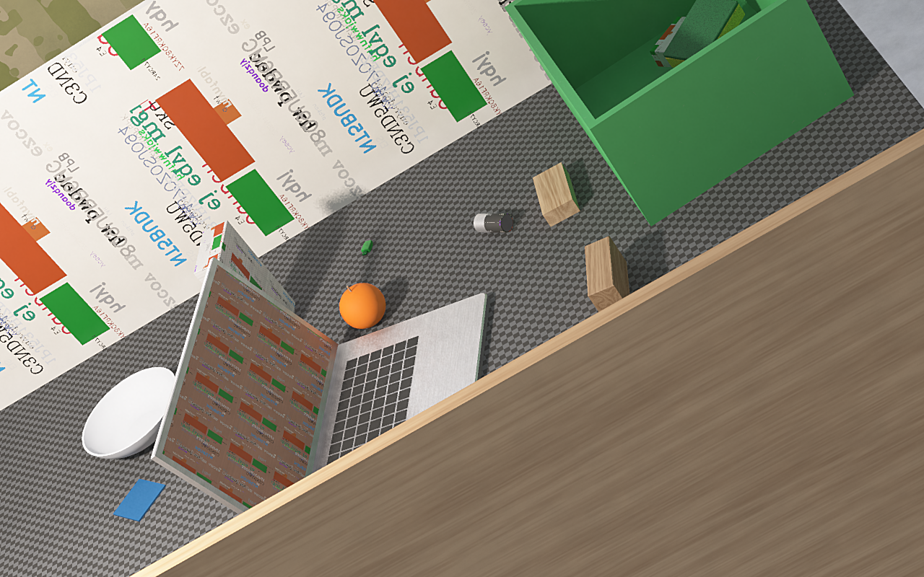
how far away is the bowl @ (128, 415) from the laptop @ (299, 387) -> Straight-line distance, the laptop @ (299, 387) to the bowl @ (128, 415): 0.38 m.
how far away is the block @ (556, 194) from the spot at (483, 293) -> Straight-line distance, the spot at (483, 293) to the block @ (556, 194): 0.17 m.
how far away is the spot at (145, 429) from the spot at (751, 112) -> Straight-line distance, the spot at (751, 112) to the spot at (145, 429): 0.97 m.
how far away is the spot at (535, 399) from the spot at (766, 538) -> Straight-line distance, the spot at (766, 538) to the spot at (535, 399): 0.32 m.
